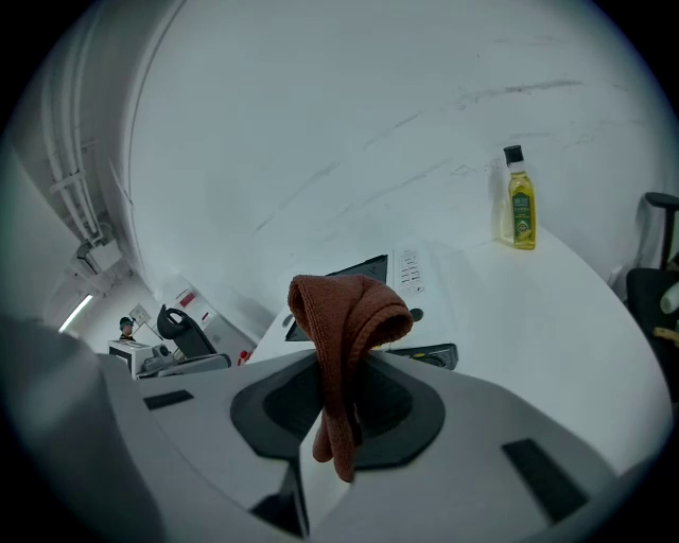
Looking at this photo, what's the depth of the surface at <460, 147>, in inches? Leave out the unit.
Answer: 8.9
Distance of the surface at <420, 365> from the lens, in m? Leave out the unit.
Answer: 0.073
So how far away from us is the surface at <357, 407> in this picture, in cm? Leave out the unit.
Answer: 8.7
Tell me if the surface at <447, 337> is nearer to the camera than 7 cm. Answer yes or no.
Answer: No
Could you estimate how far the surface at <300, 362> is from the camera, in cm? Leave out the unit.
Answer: 7.8
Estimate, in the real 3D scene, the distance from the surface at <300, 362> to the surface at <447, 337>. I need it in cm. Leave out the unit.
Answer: 16.2
